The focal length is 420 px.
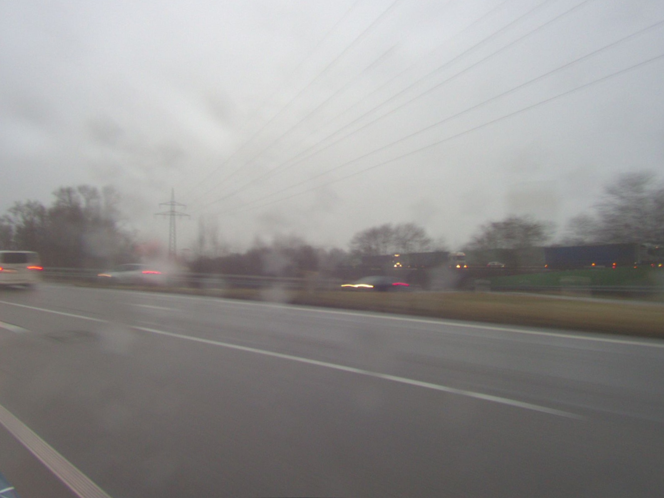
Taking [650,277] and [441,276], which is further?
[441,276]

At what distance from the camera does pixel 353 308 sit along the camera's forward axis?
11.3 meters

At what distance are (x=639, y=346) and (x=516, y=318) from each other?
2196 mm

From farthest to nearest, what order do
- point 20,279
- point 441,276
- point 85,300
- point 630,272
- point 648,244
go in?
point 441,276 > point 648,244 > point 630,272 > point 20,279 > point 85,300

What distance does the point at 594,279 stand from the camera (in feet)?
101

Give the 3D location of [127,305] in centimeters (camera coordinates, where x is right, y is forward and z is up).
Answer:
(-647, 1265, -175)

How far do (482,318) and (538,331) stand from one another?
1210 mm

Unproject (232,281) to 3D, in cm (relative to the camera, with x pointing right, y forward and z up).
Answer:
(-872, 3574, -276)

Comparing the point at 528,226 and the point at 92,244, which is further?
the point at 92,244

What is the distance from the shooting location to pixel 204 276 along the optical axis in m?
35.8

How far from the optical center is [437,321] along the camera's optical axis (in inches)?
384

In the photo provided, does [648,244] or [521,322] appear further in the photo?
[648,244]

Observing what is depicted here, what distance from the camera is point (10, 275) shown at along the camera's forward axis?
17075 millimetres

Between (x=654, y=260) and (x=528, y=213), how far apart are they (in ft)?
88.1

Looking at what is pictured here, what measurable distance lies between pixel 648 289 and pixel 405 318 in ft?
69.8

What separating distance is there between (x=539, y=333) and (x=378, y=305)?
4.57m

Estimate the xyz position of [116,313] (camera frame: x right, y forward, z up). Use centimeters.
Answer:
(-584, 1084, -171)

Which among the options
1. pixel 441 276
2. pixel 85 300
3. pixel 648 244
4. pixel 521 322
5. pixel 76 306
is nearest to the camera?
pixel 521 322

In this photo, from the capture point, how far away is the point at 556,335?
789 centimetres

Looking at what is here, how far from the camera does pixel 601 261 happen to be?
2609 inches

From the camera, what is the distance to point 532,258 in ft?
30.0

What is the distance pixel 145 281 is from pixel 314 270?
588 inches

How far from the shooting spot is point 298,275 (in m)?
38.5
